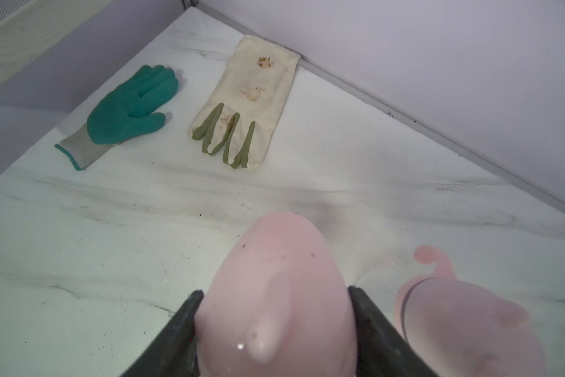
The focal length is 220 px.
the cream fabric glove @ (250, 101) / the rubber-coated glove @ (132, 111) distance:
21.0 cm
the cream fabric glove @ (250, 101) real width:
13.7 cm
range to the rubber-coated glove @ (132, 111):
38.8 cm
